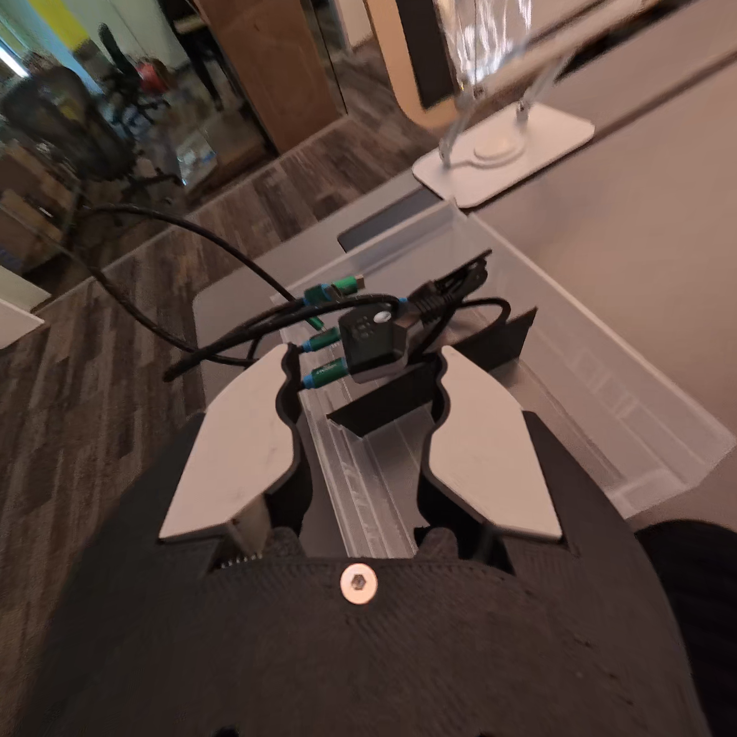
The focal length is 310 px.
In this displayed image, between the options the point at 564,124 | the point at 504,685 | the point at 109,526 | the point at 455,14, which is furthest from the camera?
the point at 564,124

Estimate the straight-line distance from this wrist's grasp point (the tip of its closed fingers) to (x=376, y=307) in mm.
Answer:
106

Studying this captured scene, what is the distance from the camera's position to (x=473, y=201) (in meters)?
0.44

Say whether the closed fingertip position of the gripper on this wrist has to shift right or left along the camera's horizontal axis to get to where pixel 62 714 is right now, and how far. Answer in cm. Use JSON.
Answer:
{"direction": "left", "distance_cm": 4.0}

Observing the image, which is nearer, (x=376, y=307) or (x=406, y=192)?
(x=376, y=307)

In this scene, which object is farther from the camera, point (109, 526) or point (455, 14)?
point (455, 14)

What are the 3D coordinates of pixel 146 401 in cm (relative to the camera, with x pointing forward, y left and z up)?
(155.7, 111.8, -16.5)

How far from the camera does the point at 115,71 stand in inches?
153.40

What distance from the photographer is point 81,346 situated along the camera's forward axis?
2.01 metres

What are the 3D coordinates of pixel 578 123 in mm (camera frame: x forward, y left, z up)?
(452, -307, 359)

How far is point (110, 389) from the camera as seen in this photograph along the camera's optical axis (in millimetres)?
1696

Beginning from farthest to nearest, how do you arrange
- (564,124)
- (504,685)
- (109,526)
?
(564,124), (109,526), (504,685)

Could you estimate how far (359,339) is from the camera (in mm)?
226

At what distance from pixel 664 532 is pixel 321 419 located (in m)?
0.26

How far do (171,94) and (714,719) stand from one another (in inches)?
268.23

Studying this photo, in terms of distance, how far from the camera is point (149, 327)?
10.69 inches

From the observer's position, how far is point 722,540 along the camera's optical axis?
0.20 m

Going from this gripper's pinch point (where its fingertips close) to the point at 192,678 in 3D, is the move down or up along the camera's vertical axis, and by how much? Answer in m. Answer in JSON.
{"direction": "down", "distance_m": 0.050}

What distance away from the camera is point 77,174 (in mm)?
2373

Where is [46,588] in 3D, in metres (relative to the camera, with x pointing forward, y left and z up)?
(1.221, 1.271, -0.868)

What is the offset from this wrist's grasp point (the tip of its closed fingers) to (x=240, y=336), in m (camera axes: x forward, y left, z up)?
(0.071, 0.089, 0.013)

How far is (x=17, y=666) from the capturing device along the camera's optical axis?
43.41 inches

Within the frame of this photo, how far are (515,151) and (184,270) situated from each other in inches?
85.04

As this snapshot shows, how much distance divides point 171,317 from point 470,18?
6.515ft

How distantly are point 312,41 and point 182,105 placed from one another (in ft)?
10.78

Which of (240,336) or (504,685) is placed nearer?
(504,685)

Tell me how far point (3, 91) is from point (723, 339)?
145.92 inches
